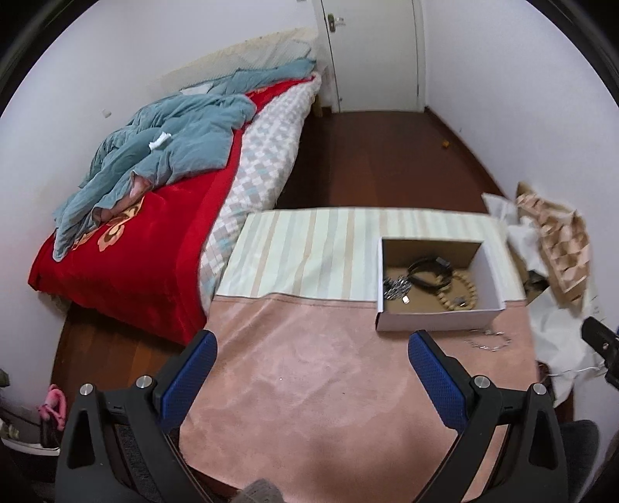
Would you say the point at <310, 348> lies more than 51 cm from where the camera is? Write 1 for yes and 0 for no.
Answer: 0
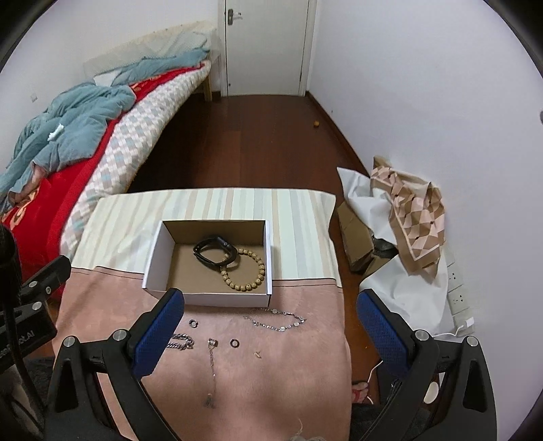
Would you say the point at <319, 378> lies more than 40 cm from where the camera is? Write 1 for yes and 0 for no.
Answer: 0
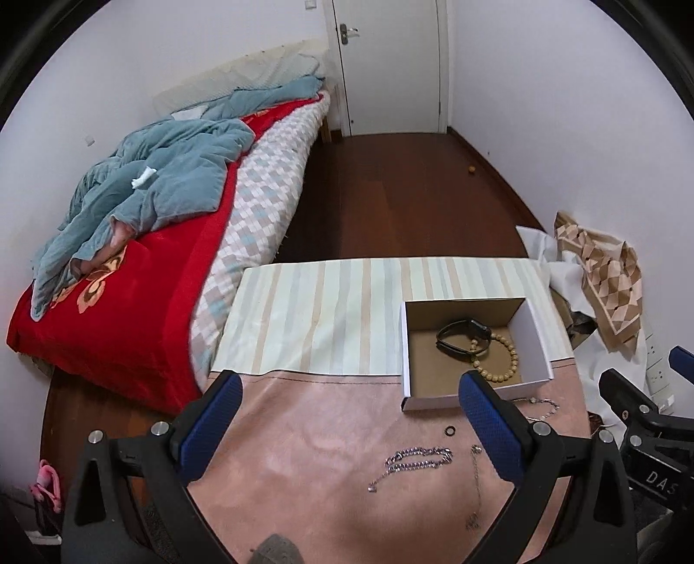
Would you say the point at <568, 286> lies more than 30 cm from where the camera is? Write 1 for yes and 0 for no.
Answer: 1
